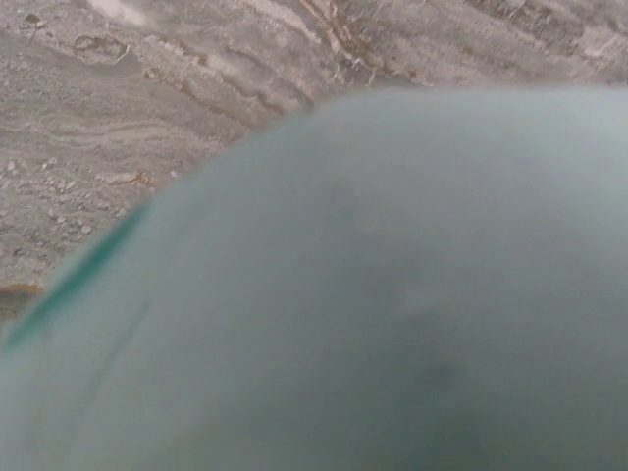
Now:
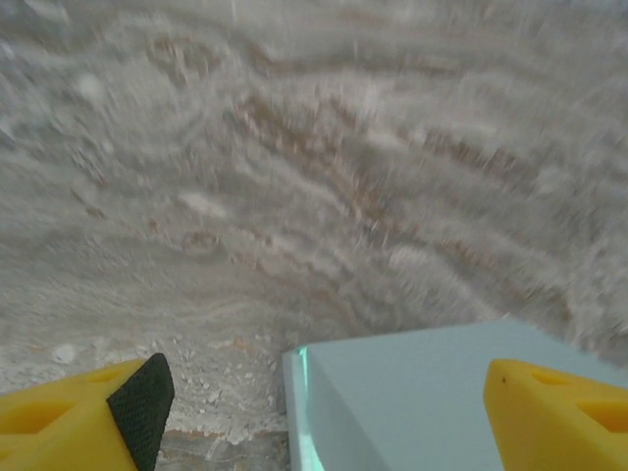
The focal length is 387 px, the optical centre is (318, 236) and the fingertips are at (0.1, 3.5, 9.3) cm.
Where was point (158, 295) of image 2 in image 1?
[27, 105]
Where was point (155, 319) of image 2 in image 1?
[18, 134]
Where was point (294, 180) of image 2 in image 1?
out of view
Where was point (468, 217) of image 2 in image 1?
[489, 69]
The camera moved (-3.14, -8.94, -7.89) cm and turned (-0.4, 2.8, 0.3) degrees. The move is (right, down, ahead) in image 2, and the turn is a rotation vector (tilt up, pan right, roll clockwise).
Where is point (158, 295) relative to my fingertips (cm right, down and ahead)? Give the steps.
Same point in image 1: (27, 105)
Lens distortion: small
Without the rotation = (27, 105) rotated by (0.4, -2.8, -0.3) degrees = (-5, 98)
Shift in y = 98 - 295 = -197 px
Pixels from centre = 98 - 236 = -138 px
Depth = (focal length * move down - pixels from centre * move ahead) / shift = (387 * (-8.94) - (-138) * (-7.89)) / (-197) = (-3459.78 - 1088.82) / (-197) = -4548.6 / (-197) = 23.1 cm
Right of the camera: about -9.7 cm
Down from the camera: about 3.6 cm
From the fingertips = (right, down, depth) - fingertips = (-9.7, 3.6, 23.1) - (0.1, 3.5, 9.3) = (-9.8, 0.1, 13.8) cm
Would the fingertips close on that exact spot? no
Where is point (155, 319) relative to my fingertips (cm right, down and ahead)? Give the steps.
Same point in image 1: (18, 134)
Lens distortion: small
Without the rotation = (18, 134) rotated by (0.4, -2.8, -0.3) degrees = (-15, 129)
Shift in y = 129 - 319 = -190 px
Pixels from centre = 129 - 236 = -107 px
Depth = (focal length * move down - pixels from centre * move ahead) / shift = (387 * (-8.94) - (-107) * (-7.89)) / (-190) = (-3459.78 - 844.23) / (-190) = -4304.01 / (-190) = 22.7 cm
Right of the camera = (x - centre x) * depth / focal length = (155 - 318) * 22.7 / 387 = -9.6 cm
Down from the camera = (y - centre y) * depth / focal length = (319 - 236) * 22.7 / 387 = 4.9 cm
From the fingertips = (right, down, depth) - fingertips = (-9.6, 4.9, 22.7) - (0.1, 3.5, 9.3) = (-9.7, 1.4, 13.4) cm
Would the fingertips close on that exact spot? no
